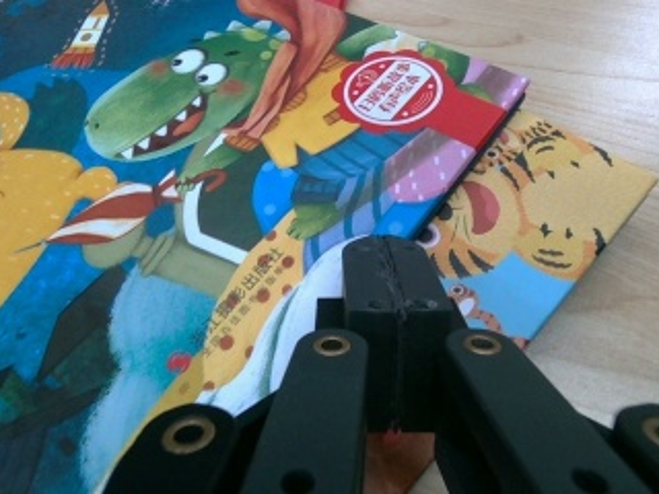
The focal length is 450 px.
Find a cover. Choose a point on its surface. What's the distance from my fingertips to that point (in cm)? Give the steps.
Where the fingertips would meet: at (378, 272), depth ≈ 11.2 cm
Cover: at (542, 202), depth ≈ 12.3 cm
Ahead = object depth - fingertip depth = 12.3 - 11.2 = 1.1 cm
Right of the fingertips ≈ 4.6 cm
Down from the fingertips ≈ -1.9 cm
Total distance = sqrt(ahead^2 + right^2 + down^2) = sqrt(1.1^2 + 4.6^2 + (-1.9)^2) = 5.1 cm
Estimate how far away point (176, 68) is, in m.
0.16
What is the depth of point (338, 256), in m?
0.11
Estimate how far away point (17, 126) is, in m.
0.15
